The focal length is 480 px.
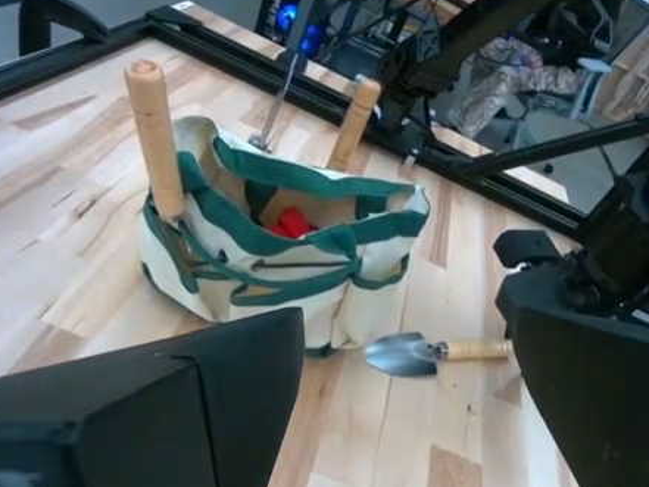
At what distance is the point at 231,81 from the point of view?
0.698 meters

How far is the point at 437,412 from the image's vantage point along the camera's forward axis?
1.309 ft

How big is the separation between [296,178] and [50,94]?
34.3cm

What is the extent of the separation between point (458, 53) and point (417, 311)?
349 millimetres

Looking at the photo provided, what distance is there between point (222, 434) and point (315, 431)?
0.303 meters

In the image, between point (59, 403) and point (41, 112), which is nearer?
point (59, 403)

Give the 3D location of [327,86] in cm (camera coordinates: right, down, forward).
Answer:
(0.6, -25.0, 76.3)

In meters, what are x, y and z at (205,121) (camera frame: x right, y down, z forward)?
(-0.081, -0.084, 0.337)

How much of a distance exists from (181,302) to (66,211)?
14.7 centimetres

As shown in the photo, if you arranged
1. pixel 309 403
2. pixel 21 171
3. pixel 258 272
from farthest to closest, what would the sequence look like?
pixel 21 171, pixel 309 403, pixel 258 272

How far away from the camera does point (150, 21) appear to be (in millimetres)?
702

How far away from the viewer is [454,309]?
0.502 metres

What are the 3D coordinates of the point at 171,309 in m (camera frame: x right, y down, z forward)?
(-0.119, 0.052, 0.387)

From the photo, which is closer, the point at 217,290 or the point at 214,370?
the point at 214,370

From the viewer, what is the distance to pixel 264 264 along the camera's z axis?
1.009 ft

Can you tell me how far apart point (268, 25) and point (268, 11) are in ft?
0.228

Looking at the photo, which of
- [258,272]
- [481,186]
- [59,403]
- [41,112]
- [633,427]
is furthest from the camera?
[481,186]

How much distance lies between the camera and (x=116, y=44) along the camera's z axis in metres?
0.639

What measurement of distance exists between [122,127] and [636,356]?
55.4 centimetres

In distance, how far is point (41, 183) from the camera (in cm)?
43.8

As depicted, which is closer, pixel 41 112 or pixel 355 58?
pixel 41 112

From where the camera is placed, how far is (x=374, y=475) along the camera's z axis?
34.0cm

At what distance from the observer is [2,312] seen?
342mm
